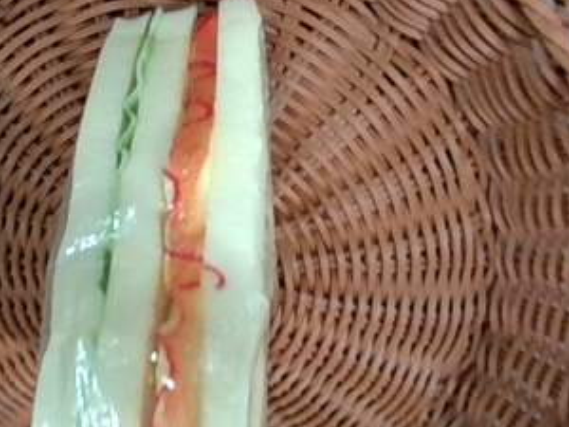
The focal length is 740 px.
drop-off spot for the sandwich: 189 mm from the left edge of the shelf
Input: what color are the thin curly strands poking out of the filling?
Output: they're a bright pinkish red.
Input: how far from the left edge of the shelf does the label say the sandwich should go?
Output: it says 189 mm from the left edge.
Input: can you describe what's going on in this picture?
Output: a layered sandwich with pale bread stands out on the left side, with a wavy green layer and an orange filling showing, and it has a shiny look like it's in clear wrap. it's resting in a brown woven wicker basket that fills the rest of the view.
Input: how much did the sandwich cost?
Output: can't tell from the photo.
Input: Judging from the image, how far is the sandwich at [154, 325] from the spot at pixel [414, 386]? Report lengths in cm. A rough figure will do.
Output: 14
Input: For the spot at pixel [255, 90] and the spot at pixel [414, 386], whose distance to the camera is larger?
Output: spot at pixel [414, 386]
